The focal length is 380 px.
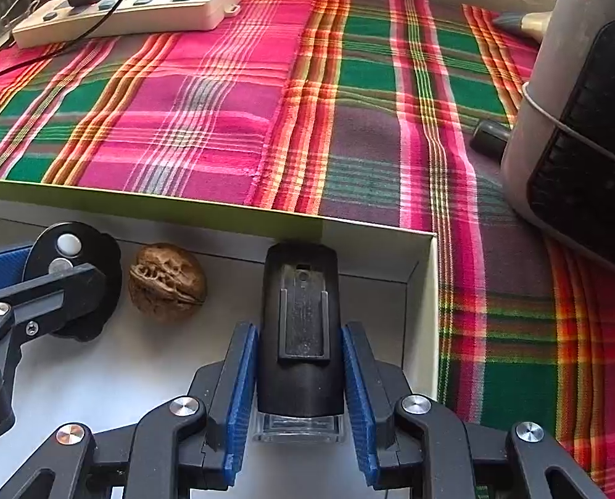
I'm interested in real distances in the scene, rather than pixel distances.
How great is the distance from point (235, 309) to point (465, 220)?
10.9cm

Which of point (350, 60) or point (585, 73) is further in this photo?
point (350, 60)

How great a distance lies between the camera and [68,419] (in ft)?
0.38

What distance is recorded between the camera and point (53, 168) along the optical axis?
0.18m

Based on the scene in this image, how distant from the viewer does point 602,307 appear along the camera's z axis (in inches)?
5.56

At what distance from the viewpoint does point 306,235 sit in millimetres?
129

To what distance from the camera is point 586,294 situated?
14.4 centimetres

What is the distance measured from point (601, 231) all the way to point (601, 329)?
0.05 m

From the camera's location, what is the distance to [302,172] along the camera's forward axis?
179mm

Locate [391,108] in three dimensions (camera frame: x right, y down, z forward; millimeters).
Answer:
(49, -81, 206)

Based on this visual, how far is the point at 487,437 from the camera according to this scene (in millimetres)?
72

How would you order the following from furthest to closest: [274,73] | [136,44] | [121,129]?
[136,44]
[274,73]
[121,129]

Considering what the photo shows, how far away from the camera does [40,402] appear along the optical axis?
0.12 meters

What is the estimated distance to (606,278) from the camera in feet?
0.49

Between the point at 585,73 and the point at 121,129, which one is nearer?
the point at 585,73

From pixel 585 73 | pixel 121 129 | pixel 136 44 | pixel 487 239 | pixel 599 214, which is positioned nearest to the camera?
pixel 585 73

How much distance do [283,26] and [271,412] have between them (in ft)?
0.90

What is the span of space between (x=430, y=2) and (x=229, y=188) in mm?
296

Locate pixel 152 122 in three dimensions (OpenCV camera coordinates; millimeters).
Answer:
(-90, -74, 199)

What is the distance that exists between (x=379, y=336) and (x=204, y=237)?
75 mm

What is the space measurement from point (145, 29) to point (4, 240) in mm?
214

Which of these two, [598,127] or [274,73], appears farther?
[274,73]

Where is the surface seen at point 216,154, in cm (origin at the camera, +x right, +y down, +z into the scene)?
(-4.6, -4.8, 18.5)
